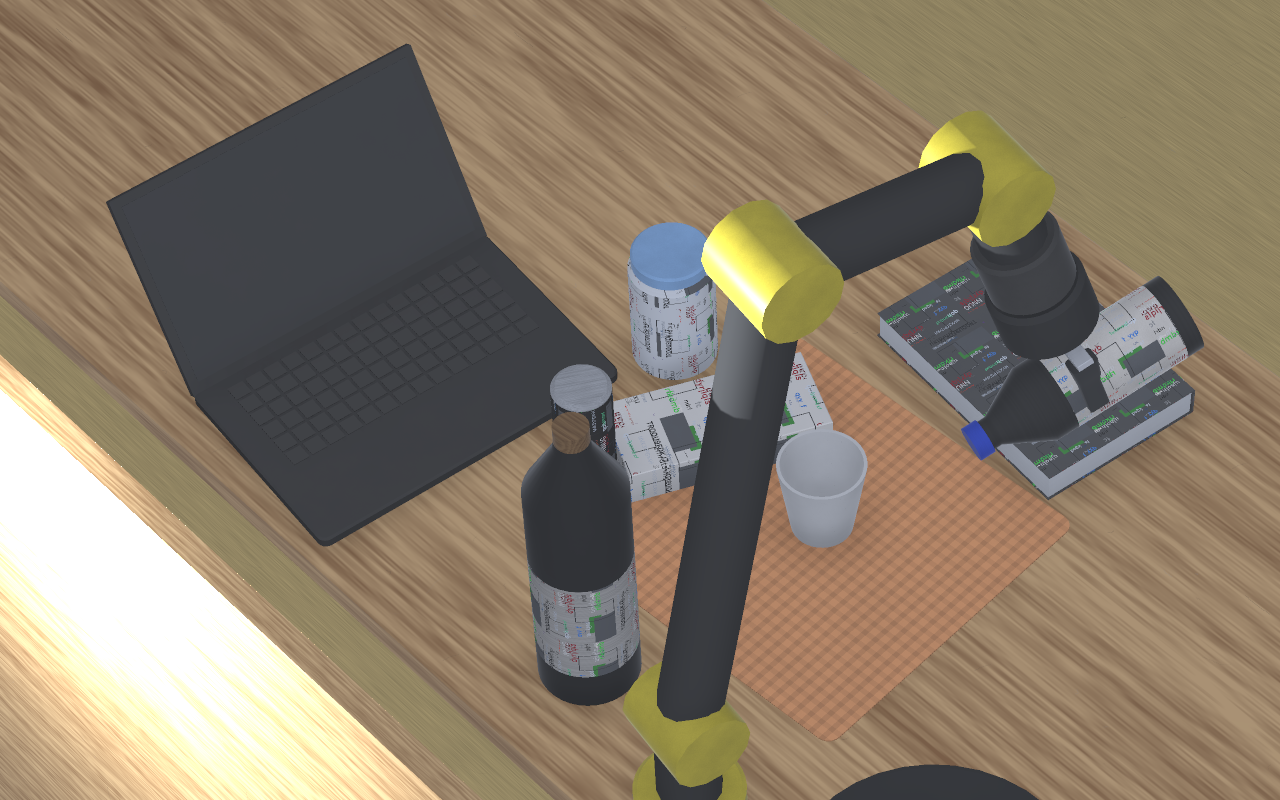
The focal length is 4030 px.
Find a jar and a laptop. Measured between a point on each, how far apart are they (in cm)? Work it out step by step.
Jar: pixel (671, 302), depth ≈ 351.7 cm
Laptop: pixel (346, 300), depth ≈ 365.4 cm
Gap across the image ≈ 29.4 cm
Depth gap = 365.4 - 351.7 = 13.7 cm
Distance = √(gap across the image² + depth gap²) = √(29.4² + 13.7²) = 32.4 cm
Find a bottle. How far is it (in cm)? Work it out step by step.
Location: (581, 567)
Opposite edges: (527, 562), (634, 555)
Span in pixels = √((634 - 527)² + (562 - 555)²) = 107 px
Real span ≈ 8.6 cm
Depth = focal length · real span / span in pixels = 4030 · 8.6 / 107 = 323.9 cm
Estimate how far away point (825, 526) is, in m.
3.44
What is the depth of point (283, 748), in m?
2.91
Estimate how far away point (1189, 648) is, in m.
3.39
